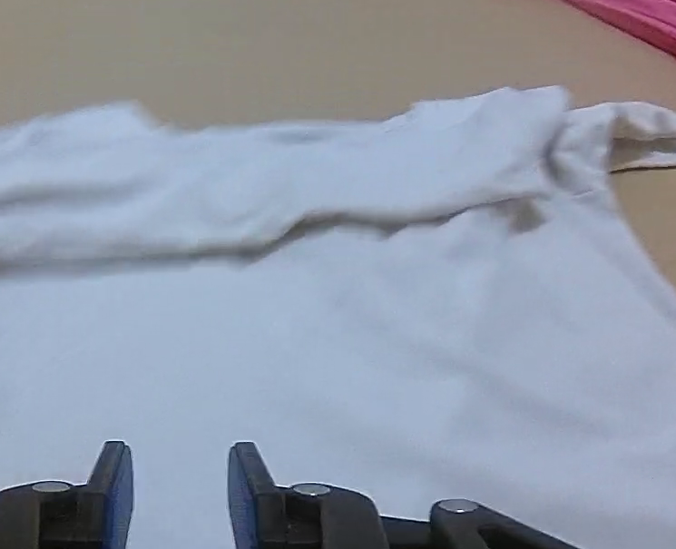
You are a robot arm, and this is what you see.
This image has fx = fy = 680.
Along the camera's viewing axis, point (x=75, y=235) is 0.404 m out.
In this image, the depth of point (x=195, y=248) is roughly 0.418 m.
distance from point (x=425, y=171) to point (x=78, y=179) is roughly 0.254 m
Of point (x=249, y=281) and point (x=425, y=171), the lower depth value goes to point (x=249, y=281).
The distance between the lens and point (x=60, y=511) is 0.091 m.
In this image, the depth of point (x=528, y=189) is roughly 0.495 m.
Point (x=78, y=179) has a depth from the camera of 0.460 m.
